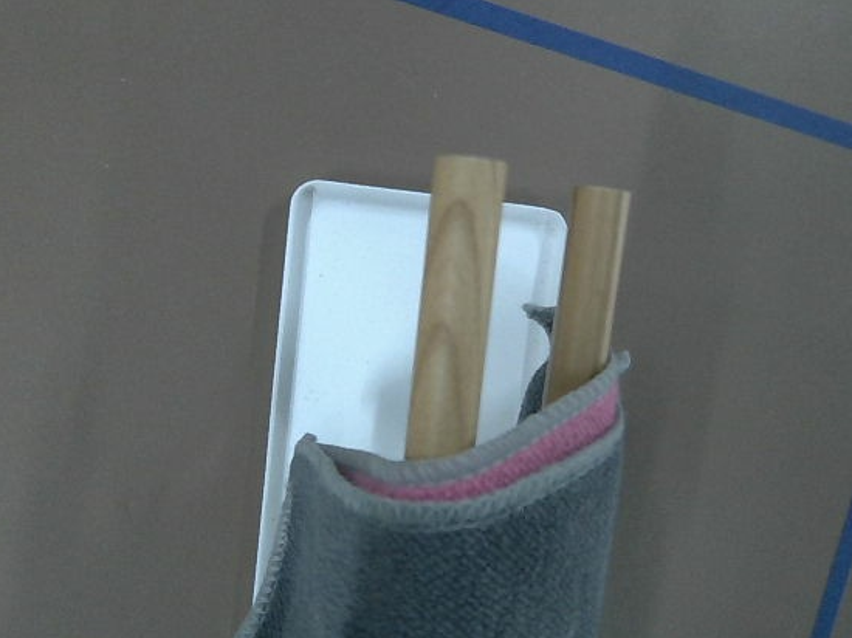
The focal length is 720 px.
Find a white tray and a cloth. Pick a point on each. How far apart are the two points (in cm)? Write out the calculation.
White tray: pixel (353, 271), depth ~ 27.2 cm
Cloth: pixel (484, 575), depth ~ 14.8 cm
Difference in the image plane ~ 7.8 cm
Depth difference = 27.2 - 14.8 = 12.4 cm
Straight-line distance = sqrt(difference in the image plane**2 + depth difference**2) = sqrt(7.8**2 + 12.4**2) = 14.6 cm
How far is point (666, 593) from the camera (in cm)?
31.1
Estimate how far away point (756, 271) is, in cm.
30.4
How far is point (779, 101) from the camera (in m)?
0.30
